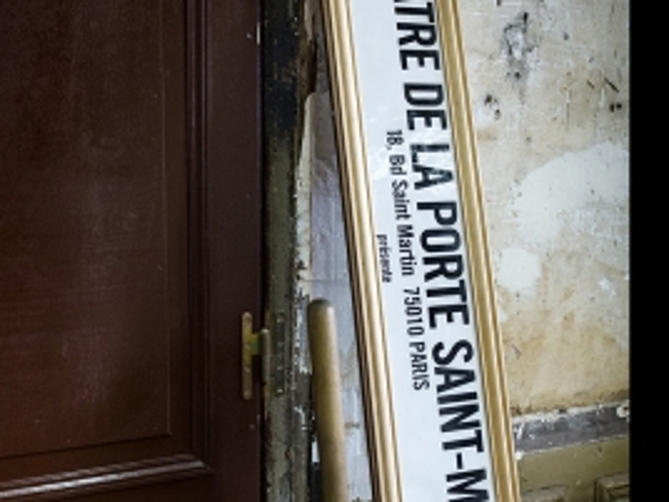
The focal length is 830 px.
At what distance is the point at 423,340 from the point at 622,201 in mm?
868

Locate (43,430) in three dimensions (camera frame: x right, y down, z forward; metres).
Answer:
(-0.56, 0.34, 1.55)

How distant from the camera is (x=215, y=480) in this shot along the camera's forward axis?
1708mm

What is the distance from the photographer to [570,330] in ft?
6.83

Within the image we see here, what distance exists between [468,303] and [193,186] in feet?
1.95

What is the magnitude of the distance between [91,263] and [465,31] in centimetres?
98

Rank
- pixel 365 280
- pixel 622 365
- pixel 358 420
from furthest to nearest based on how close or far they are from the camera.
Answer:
pixel 622 365 > pixel 358 420 > pixel 365 280

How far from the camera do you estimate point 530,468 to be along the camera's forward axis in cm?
202

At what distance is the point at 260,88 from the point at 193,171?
0.22 metres

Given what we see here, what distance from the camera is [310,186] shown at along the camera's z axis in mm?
1749

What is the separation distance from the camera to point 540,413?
6.74 feet

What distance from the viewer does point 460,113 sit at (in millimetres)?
1679

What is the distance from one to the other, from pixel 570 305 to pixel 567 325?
0.16ft

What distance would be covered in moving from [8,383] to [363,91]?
34.4 inches

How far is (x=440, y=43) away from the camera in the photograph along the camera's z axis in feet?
5.53

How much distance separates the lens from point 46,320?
1547 millimetres

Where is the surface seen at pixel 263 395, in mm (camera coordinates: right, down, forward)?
(-151, 308, 1739)

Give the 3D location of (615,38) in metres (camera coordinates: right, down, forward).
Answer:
(0.69, -0.52, 2.10)

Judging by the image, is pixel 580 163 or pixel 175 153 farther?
pixel 580 163

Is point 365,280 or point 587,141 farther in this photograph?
point 587,141

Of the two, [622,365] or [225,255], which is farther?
[622,365]

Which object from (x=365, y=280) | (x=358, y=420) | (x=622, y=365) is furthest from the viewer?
(x=622, y=365)

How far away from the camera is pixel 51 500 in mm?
1560
